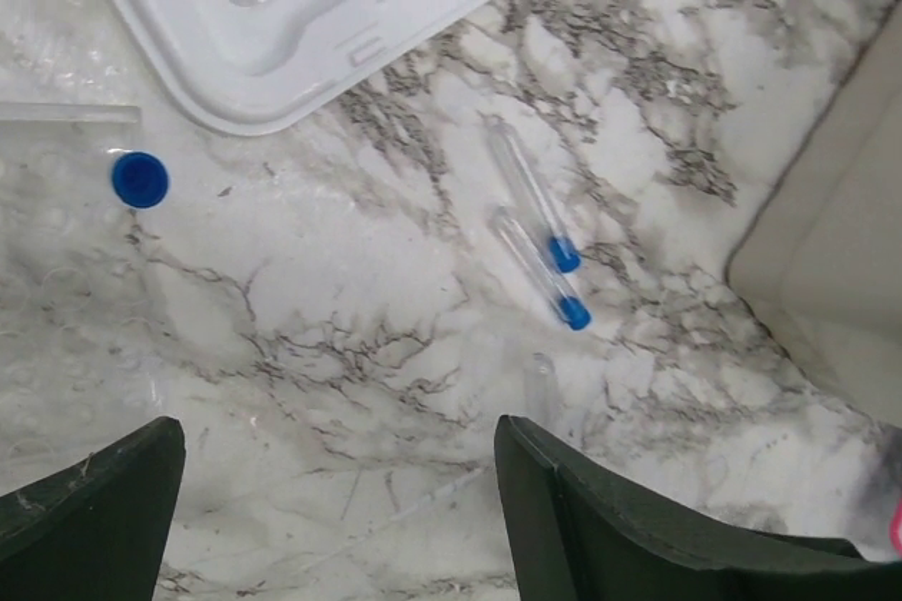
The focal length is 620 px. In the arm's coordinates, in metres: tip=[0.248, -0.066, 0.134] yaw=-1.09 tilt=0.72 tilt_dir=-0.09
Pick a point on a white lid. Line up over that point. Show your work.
White lid: at (254, 60)
Where the gripper would land: (222, 319)
Gap right in the picture ≈ 0.013 m
Gap up in the picture ≈ 0.097 m
Picture right, in the arm's axes = (cos(yaw), sin(yaw)) = (cos(-1.09), sin(-1.09)) = (0.462, -0.887)
Picture up, in the arm's axes = (-sin(yaw), cos(yaw)) = (0.887, 0.462)
Move = gap right * picture right + gap up * picture up = 0.013 * (0.462, -0.887) + 0.097 * (0.887, 0.462) = (0.092, 0.033) m
Goal = tip + move = (0.248, -0.066) + (0.092, 0.033) = (0.340, -0.033) m
Distance to move = sqrt(0.092^2 + 0.033^2) = 0.098 m
Lined up already (within 0.02 m)? 0.098 >= 0.02, so no
